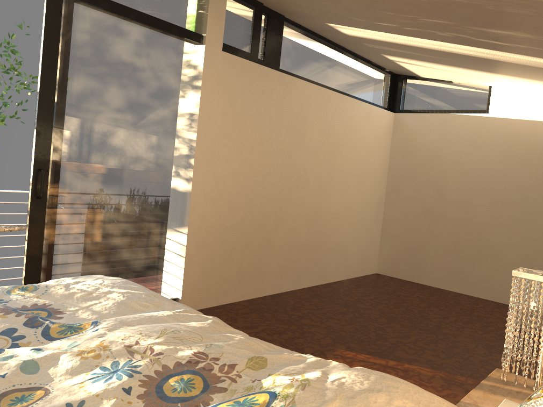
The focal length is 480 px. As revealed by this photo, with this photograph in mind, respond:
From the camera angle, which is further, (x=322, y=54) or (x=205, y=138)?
(x=322, y=54)

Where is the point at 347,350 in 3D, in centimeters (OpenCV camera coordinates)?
(50, 97, 312)

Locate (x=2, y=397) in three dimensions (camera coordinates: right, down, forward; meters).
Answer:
(-0.59, 0.42, 1.09)

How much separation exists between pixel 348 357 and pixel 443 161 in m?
3.07

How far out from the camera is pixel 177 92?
3373mm

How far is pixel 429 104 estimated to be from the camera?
5.47 meters

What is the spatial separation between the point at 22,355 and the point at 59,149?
179cm

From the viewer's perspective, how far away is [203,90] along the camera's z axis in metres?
3.50

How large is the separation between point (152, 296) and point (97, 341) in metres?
0.53

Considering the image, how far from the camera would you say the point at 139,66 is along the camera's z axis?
3.13m

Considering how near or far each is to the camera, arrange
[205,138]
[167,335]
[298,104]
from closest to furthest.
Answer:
[167,335] → [205,138] → [298,104]

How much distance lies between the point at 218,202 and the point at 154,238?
1.94ft

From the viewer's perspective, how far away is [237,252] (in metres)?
3.96

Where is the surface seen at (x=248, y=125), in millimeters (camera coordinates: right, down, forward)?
(-182, -635, 3882)

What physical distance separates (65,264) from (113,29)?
145 centimetres

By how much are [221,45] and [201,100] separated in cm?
46

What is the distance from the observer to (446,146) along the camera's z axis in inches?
206

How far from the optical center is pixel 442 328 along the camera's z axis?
378cm

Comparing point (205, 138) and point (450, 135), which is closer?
point (205, 138)

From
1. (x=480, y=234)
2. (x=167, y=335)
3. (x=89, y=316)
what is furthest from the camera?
(x=480, y=234)

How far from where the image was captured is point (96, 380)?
3.69ft

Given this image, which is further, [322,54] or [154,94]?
[322,54]

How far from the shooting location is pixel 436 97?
5419 mm
